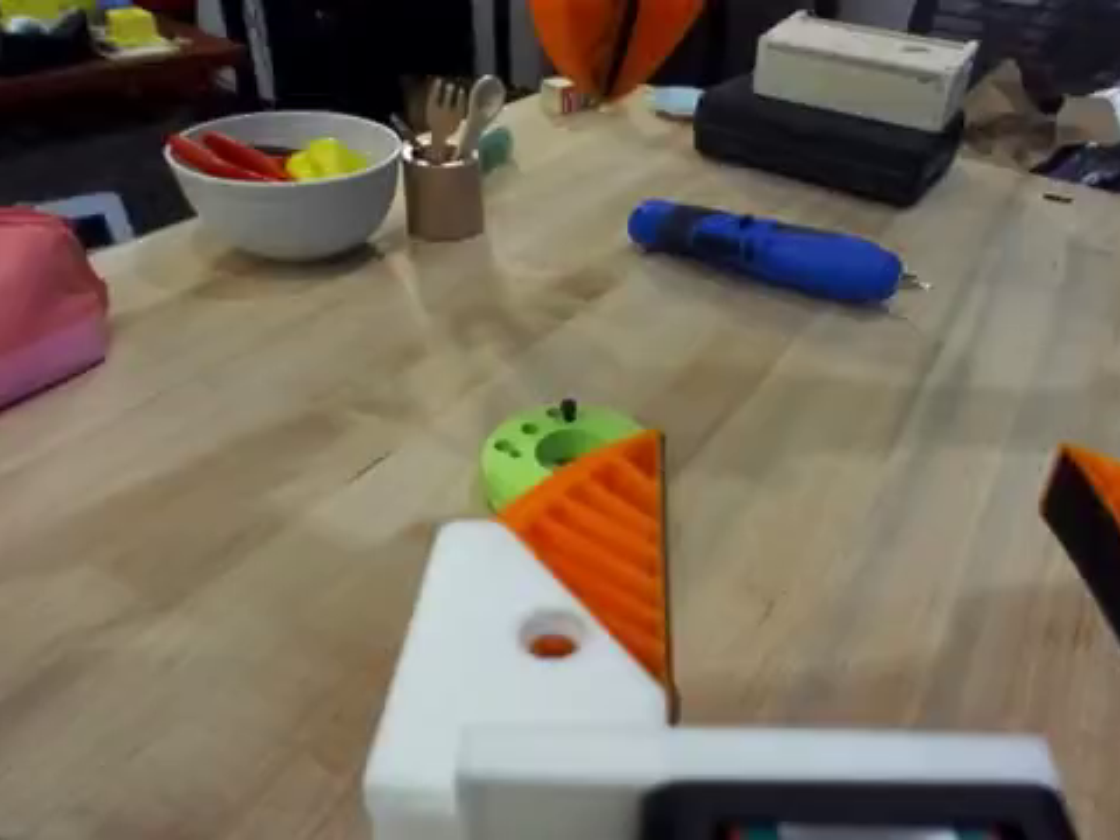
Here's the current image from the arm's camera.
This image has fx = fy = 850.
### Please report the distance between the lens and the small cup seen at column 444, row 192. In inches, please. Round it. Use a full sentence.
The small cup seen at column 444, row 192 is at a depth of 25 inches.

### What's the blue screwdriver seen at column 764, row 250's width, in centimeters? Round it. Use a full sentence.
The breadth of the blue screwdriver seen at column 764, row 250 is about 5 centimeters.

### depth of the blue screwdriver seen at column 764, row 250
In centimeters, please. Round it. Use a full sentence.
The z-distance from the camera to the blue screwdriver seen at column 764, row 250 is 61 centimeters.

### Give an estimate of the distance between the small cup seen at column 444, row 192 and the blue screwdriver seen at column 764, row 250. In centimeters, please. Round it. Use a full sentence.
From the small cup seen at column 444, row 192 to the blue screwdriver seen at column 764, row 250 it is 24 centimeters.

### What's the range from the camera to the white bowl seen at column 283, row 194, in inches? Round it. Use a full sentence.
From the lens, the white bowl seen at column 283, row 194 is about 21 inches away.

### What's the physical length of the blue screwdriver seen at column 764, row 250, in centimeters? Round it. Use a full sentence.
The longest measurement of the blue screwdriver seen at column 764, row 250 is around 21 centimeters.

